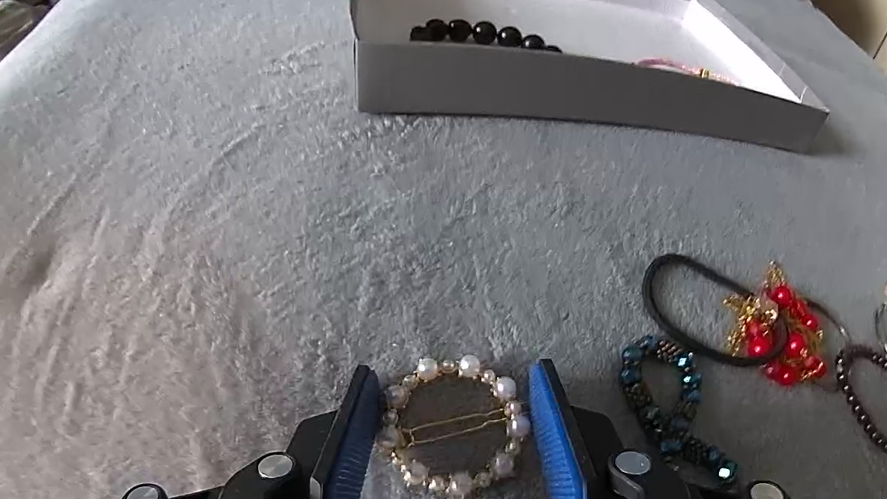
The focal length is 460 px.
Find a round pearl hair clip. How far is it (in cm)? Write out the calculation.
Position in the image: (396, 437)
Edges: (386, 403), (521, 446)
Size in pixels = sqrt((521 - 386)^2 + (446 - 403)^2) = 142 px
True size: about 3.7 cm
Depth = focal length * true size / size in pixels = 460 * 3.7 / 142 = 12.0 cm
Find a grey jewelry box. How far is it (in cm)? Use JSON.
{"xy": [612, 16], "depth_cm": 31.8}
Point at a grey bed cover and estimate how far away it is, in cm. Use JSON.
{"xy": [150, 257], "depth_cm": 13.7}
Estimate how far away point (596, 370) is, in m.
0.136
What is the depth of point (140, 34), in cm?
22.6
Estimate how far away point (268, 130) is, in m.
0.183
